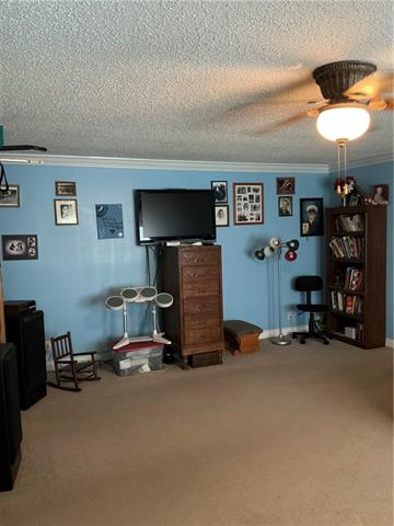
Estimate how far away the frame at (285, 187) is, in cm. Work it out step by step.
Edges: (276, 186), (295, 186)
Real size ≈ 27.9 cm
Apparent size = 295 - 276 = 19 px
Focal length ≈ 420 px
Distance = focal length * real size / apparent size = 420 * 27.9 / 19 = 616.7 cm
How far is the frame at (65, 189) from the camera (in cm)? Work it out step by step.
Edges: (54, 189), (76, 189)
Real size ≈ 25.2 cm
Apparent size = 76 - 54 = 22 px
Distance = focal length * real size / apparent size = 420 * 25.2 / 22 = 481.1 cm
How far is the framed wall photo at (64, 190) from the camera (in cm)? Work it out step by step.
Edges: (54, 188), (76, 188)
Real size ≈ 25.2 cm
Apparent size = 76 - 54 = 22 px
Distance = focal length * real size / apparent size = 420 * 25.2 / 22 = 481.1 cm
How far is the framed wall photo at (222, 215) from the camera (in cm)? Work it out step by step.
Edges: (221, 204), (222, 227)
Real size ≈ 30.4 cm
Apparent size = sqrt((222 - 221)^2 + (227 - 204)^2) = 23 px
Distance = focal length * real size / apparent size = 420 * 30.4 / 23 = 555.1 cm
